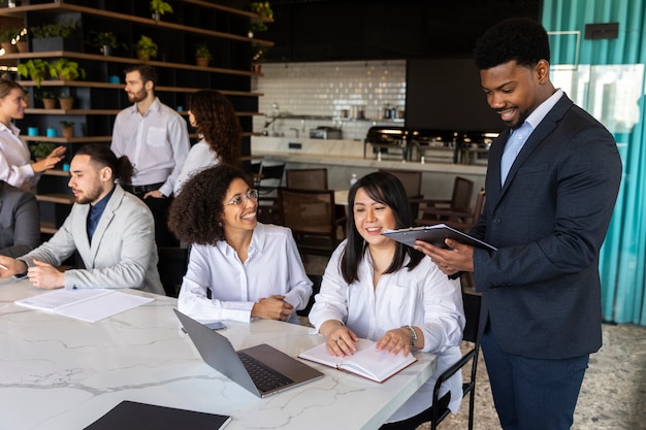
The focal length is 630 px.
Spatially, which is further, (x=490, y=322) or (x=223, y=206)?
(x=223, y=206)

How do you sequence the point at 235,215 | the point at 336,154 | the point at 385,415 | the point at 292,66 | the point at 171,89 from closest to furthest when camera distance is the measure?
the point at 385,415
the point at 235,215
the point at 171,89
the point at 336,154
the point at 292,66

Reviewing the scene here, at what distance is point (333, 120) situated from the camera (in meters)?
10.9

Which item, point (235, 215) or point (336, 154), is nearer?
point (235, 215)

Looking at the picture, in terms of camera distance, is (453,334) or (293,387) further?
(453,334)

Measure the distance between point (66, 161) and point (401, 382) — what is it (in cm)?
451

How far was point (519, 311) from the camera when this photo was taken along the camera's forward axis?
1966 millimetres

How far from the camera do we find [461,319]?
2104 mm

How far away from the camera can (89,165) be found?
293cm

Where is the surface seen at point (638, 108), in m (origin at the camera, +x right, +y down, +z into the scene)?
(2.20, -0.74, 4.37)

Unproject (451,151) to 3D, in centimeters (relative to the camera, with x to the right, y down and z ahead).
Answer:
(170, -85, 829)

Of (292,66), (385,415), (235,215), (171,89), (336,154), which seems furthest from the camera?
(292,66)

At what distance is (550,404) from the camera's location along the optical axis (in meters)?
1.97

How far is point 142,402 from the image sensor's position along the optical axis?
62.1 inches

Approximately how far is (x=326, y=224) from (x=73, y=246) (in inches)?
107

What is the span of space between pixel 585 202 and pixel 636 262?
10.5 ft

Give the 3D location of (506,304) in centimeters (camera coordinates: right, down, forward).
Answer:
(58, 29, 200)

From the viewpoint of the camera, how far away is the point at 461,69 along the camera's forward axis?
9266 mm

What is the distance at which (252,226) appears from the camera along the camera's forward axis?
2.54 meters

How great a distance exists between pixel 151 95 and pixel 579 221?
3907mm

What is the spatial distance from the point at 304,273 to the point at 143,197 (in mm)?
2551

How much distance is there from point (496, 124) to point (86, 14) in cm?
596

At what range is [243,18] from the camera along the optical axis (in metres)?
7.38
